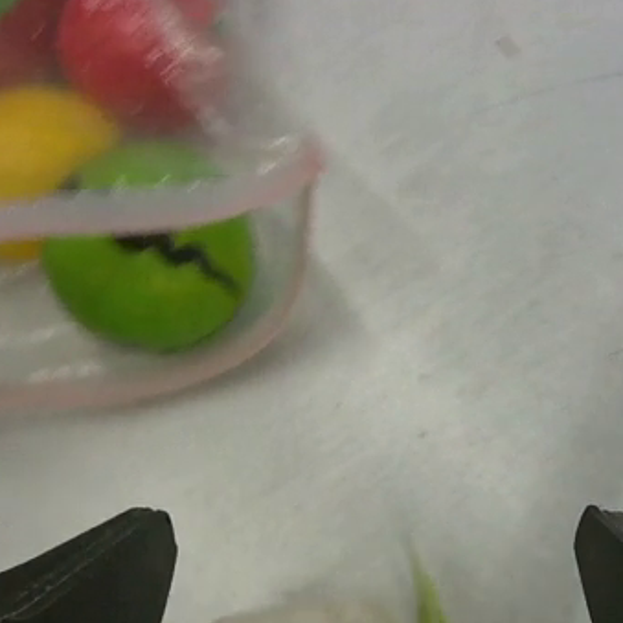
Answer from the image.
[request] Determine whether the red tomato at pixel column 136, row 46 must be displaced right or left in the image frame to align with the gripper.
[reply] right
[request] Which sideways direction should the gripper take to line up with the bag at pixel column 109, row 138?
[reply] left
